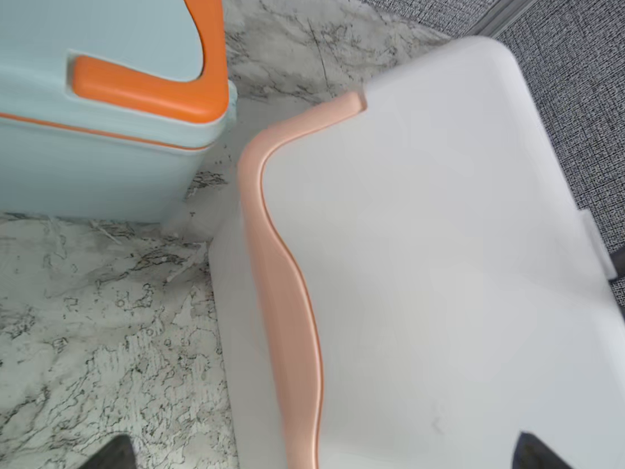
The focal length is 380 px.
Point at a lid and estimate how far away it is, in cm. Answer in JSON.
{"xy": [447, 334], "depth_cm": 15.6}
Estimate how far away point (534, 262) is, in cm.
15.6
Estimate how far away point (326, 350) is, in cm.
16.3
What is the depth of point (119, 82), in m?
0.19
